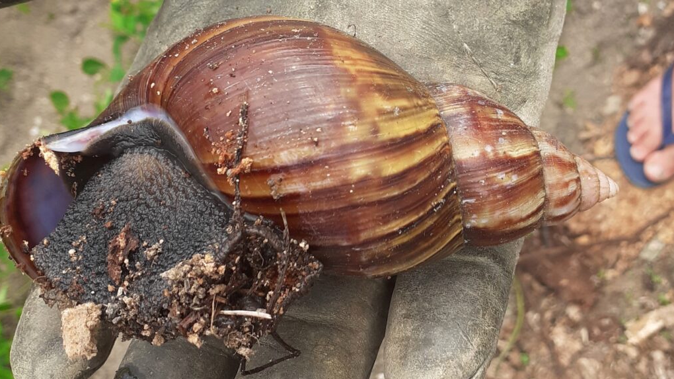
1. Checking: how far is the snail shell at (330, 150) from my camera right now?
18.2 cm
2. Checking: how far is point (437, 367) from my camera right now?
20.3 cm
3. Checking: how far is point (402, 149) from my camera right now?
18.8 cm
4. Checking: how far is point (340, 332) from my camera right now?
22.1 cm
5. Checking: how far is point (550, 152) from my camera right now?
21.6 cm
